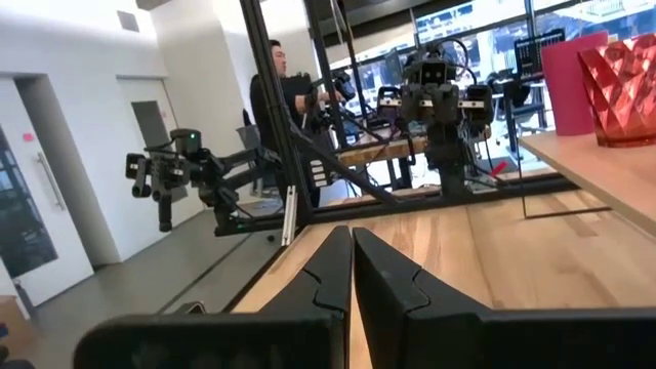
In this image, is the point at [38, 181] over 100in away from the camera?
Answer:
Yes
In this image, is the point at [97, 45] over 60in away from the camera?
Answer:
Yes
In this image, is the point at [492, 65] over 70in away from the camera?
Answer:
Yes
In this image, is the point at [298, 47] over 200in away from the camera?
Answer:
No
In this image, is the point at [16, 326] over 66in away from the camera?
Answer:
Yes
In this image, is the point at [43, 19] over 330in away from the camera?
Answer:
No
